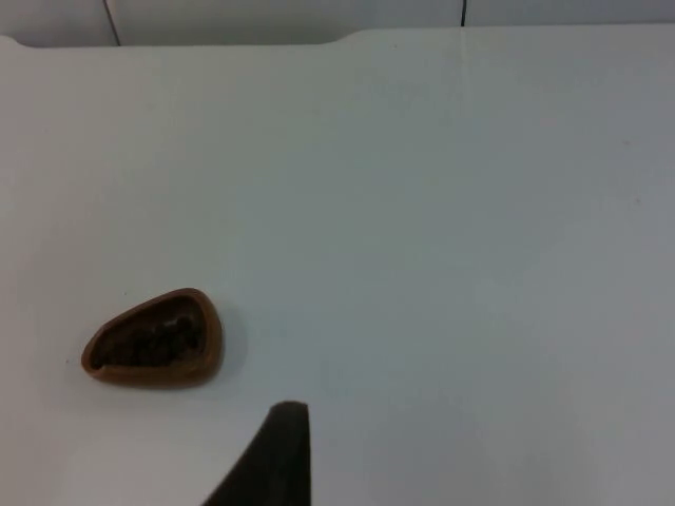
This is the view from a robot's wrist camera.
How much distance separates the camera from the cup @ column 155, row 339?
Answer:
46.1 centimeters
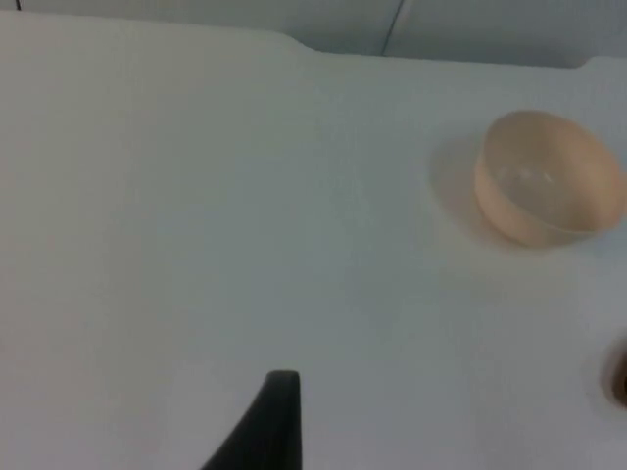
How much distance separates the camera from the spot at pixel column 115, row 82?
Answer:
58.7 centimeters
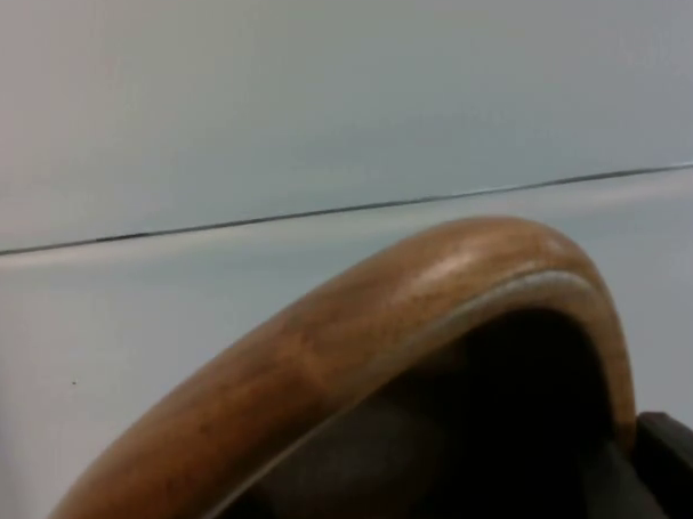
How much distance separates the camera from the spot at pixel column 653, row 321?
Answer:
49.3 centimeters
